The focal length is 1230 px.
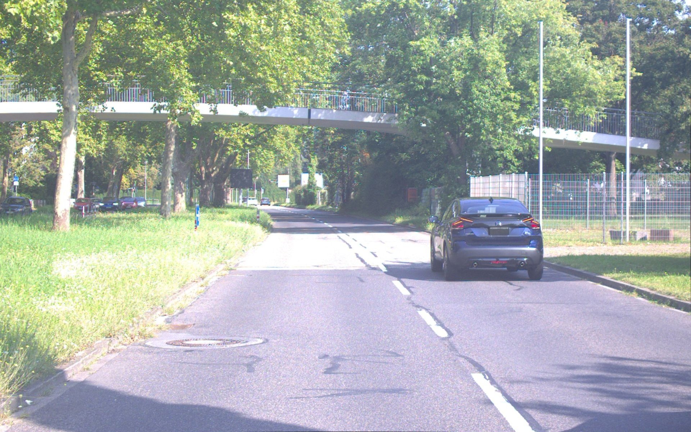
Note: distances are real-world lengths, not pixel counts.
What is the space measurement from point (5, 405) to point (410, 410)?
2.82 metres

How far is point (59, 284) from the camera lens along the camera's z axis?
14130 mm

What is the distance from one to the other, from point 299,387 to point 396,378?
0.91m

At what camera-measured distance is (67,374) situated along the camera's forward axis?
1016 cm

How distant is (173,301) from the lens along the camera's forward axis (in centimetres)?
1634

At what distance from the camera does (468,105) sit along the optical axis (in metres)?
50.7

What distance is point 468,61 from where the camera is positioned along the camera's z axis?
48372mm

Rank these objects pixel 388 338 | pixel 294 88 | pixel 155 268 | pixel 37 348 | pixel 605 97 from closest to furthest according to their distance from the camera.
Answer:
pixel 37 348 → pixel 388 338 → pixel 155 268 → pixel 294 88 → pixel 605 97

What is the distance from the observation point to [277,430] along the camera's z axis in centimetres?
796

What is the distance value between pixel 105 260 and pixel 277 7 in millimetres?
16950

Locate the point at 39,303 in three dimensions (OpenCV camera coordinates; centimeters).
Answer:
(-295, 88, 1197)

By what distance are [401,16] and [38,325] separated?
136ft

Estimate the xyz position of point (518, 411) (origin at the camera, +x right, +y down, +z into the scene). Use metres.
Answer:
(1.24, 1.40, 8.72)

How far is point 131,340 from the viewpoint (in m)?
13.0

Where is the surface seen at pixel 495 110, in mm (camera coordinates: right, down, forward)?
(6217, -4090, 50208)

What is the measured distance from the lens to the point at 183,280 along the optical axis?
1861 cm

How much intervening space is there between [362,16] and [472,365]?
41430 millimetres

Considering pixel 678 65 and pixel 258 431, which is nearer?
pixel 258 431

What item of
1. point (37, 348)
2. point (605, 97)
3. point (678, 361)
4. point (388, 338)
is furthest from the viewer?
point (605, 97)

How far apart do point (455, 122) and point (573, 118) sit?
5.82 meters

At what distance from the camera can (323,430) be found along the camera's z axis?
800 cm

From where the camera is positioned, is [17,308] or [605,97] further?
[605,97]

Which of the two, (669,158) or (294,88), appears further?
(669,158)
